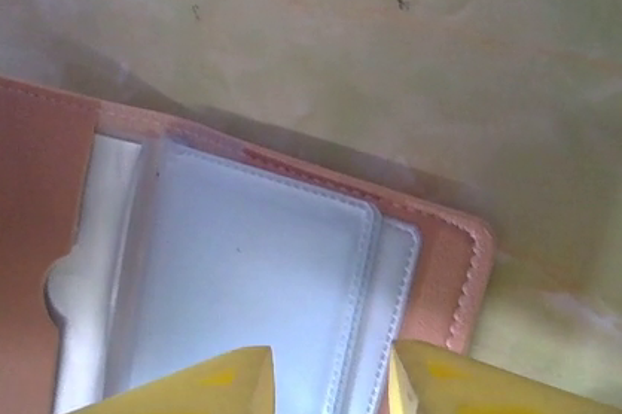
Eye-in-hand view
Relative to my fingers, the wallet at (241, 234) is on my left.
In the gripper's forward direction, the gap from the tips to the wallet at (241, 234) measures 0.042 meters.
